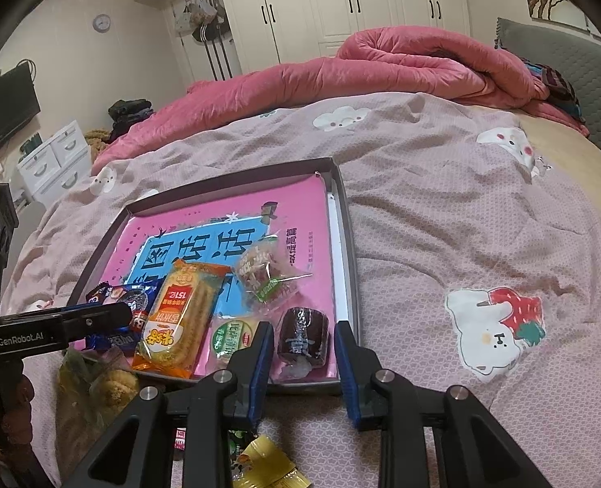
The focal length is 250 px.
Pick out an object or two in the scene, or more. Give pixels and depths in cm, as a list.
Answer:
- dark chocolate roll [305, 341]: 12.5 cm
- bed sheet [471, 223]: 18.5 cm
- yellow foil packet [268, 471]: 8.6 cm

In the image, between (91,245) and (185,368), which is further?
(91,245)

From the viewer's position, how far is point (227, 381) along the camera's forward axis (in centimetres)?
7.1

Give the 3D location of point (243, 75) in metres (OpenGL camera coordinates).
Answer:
(-0.184, 0.547, -0.661)

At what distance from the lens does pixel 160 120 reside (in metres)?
0.634

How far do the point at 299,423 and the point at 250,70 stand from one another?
273.6 cm

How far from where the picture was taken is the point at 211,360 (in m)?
0.143

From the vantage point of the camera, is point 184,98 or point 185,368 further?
point 184,98

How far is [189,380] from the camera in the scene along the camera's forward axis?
11.8 cm

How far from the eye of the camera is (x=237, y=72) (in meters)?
2.538

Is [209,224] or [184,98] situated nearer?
[209,224]

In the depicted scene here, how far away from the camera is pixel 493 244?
0.166 metres

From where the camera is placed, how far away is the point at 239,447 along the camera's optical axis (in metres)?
0.101

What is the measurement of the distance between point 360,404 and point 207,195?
0.953ft

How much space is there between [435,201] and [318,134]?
204mm

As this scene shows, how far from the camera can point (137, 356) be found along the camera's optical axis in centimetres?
13.7

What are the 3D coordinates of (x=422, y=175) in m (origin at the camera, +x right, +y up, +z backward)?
(0.121, 0.071, -0.224)

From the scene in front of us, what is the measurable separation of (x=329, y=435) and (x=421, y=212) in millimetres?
183
